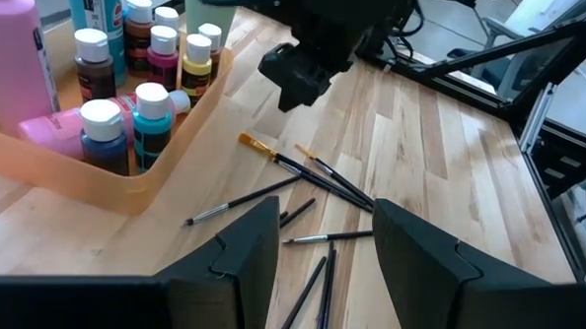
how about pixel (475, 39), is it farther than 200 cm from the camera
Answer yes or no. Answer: yes
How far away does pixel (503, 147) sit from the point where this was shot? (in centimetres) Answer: 63.2
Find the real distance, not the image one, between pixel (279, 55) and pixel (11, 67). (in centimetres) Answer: 22.0
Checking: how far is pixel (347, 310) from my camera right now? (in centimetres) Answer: 30.3
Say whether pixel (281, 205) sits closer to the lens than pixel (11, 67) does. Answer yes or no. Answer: no
